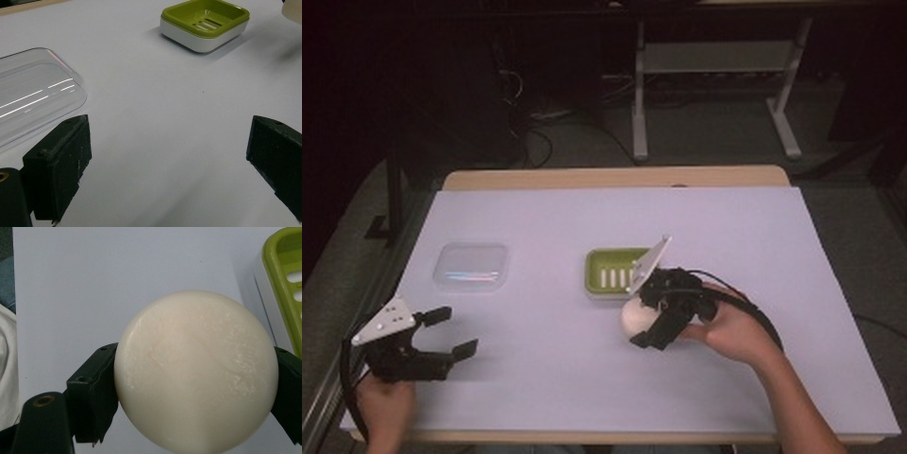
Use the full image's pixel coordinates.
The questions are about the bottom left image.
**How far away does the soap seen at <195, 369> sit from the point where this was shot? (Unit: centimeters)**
It's roughly 7.1 centimeters from the lens.

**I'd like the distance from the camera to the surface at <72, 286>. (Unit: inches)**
Roughly 7.6 inches from the viewpoint.

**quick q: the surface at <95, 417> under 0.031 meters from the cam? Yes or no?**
no

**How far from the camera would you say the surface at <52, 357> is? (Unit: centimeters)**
It's about 18.1 centimeters away.

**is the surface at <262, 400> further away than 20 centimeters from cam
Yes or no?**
no

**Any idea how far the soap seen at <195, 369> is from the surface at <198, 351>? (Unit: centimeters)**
approx 0.6 centimeters

